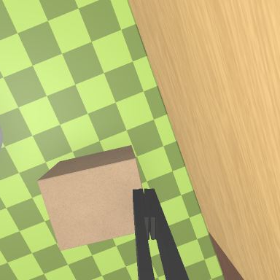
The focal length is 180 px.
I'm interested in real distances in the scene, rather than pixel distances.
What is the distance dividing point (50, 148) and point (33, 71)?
0.095 meters

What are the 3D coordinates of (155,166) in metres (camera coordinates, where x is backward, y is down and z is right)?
(-0.244, 0.035, 0.020)

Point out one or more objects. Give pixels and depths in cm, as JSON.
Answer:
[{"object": "box", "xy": [91, 197], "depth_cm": 17.2}]

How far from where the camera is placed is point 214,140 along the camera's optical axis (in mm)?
320

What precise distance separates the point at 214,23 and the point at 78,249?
1.113ft

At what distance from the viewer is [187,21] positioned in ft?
0.835

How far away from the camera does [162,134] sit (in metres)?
0.238

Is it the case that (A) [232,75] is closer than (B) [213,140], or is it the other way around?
(A) [232,75]

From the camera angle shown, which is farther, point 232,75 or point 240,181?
point 240,181

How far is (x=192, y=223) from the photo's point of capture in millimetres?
266

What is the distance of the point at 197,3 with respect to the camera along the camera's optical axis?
22.0 centimetres

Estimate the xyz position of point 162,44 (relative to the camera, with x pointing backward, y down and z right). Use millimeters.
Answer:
(-374, -199, 47)

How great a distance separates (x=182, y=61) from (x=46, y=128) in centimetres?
25.0

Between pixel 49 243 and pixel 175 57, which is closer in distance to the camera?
pixel 49 243

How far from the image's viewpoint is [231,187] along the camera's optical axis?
0.328 m

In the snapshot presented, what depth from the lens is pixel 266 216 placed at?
25.8 cm

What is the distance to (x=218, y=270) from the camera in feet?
0.936

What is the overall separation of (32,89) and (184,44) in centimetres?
23.4
